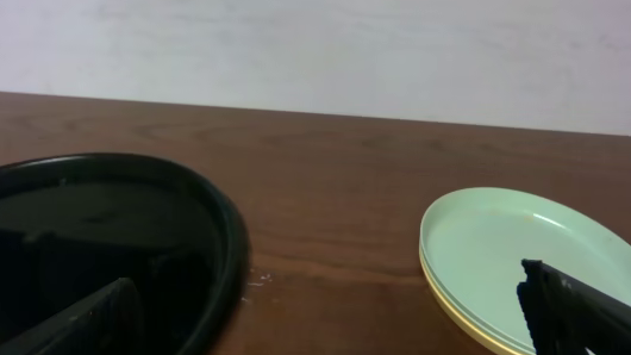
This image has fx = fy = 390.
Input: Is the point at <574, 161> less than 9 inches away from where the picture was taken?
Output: Nope.
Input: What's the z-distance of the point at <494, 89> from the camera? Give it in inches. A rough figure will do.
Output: Looks like 22 inches.
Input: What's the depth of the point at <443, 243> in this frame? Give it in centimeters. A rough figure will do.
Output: I'd estimate 35 centimeters.
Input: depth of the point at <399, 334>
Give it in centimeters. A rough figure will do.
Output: It's about 29 centimeters away.
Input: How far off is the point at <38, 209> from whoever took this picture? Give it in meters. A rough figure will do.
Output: I'd say 0.40 meters.
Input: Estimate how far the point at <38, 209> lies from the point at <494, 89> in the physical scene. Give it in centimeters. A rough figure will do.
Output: Roughly 60 centimeters in a straight line.
